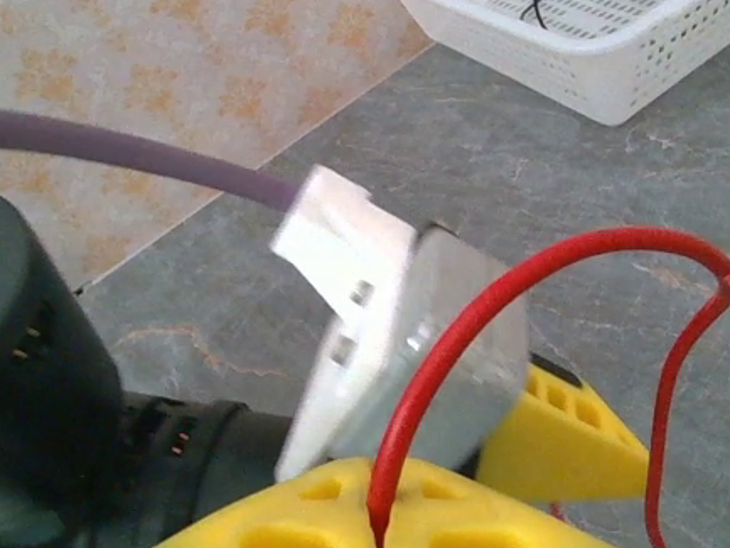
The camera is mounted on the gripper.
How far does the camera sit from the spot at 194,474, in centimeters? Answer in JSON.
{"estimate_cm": 17.2}
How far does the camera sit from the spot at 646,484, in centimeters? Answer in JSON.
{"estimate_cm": 21.3}
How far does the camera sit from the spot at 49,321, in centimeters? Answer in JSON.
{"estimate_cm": 13.5}
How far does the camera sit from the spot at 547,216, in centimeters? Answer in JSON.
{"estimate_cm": 47.3}
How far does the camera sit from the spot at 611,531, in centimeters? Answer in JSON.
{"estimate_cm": 32.8}
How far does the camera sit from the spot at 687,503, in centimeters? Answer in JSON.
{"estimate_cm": 32.2}
